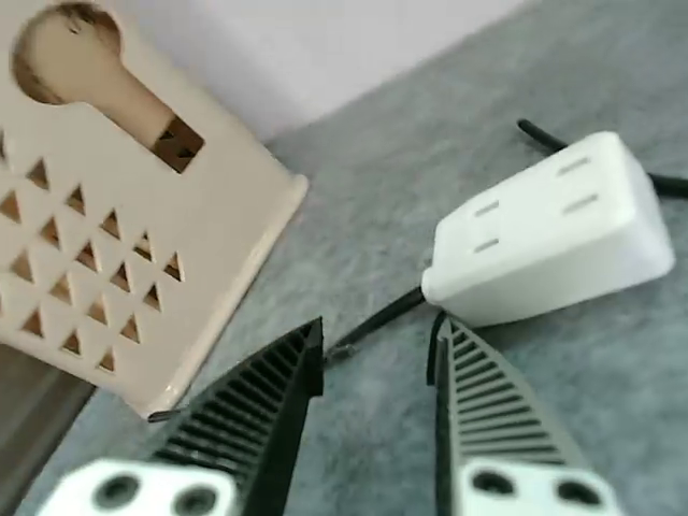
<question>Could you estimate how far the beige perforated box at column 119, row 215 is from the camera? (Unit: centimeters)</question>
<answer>Estimated at 28.3 cm.</answer>
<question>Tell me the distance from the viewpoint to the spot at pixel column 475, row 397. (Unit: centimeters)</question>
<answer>I'd say 9.5 cm.</answer>
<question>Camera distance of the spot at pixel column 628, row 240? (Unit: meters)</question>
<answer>Somewhere near 0.119 m.</answer>
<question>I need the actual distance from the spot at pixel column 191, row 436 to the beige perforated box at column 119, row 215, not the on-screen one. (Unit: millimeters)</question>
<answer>Approximately 225 mm.</answer>
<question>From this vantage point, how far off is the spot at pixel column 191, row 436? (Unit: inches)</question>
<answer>The camera is 3.5 in from the spot at pixel column 191, row 436.</answer>
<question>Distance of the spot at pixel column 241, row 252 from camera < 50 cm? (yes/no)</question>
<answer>Yes.</answer>
